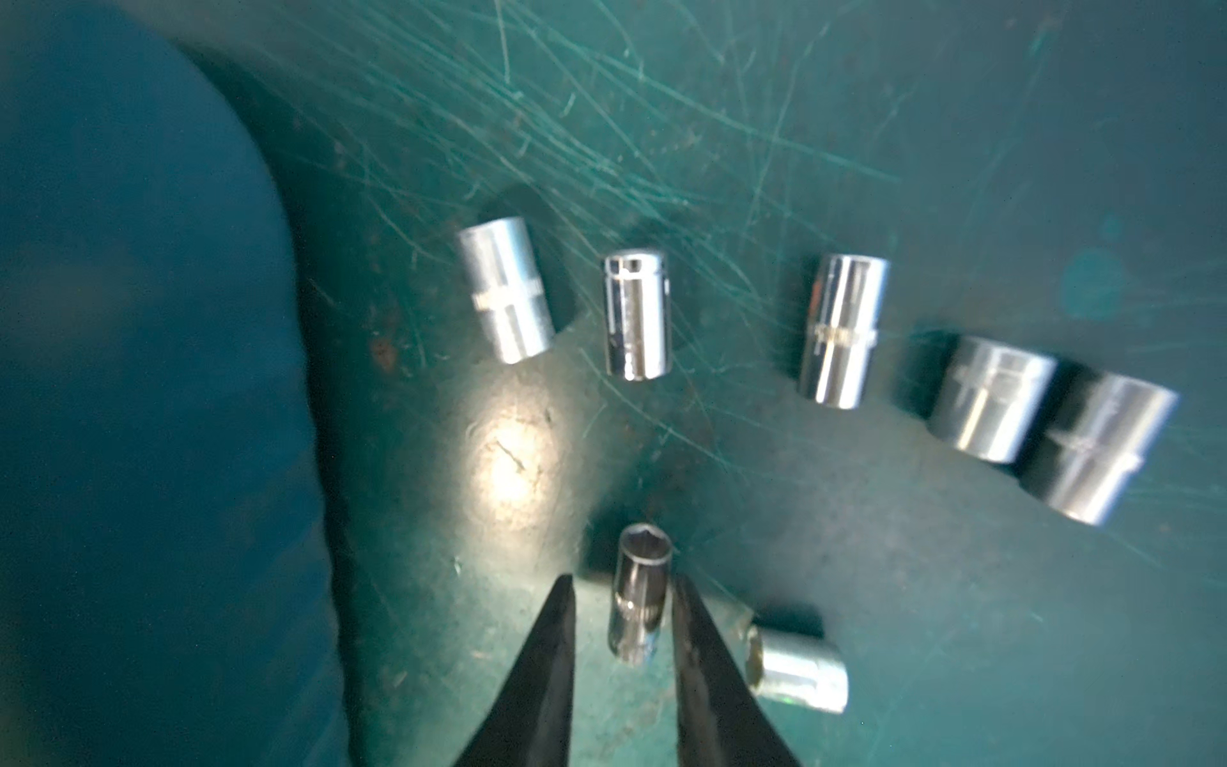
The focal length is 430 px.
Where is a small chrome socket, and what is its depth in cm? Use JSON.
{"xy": [640, 592], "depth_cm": 9.0}
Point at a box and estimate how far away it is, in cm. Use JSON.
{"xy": [132, 333], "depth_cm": 5.5}
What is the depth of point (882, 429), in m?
0.090
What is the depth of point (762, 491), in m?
0.095
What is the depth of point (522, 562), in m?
0.102
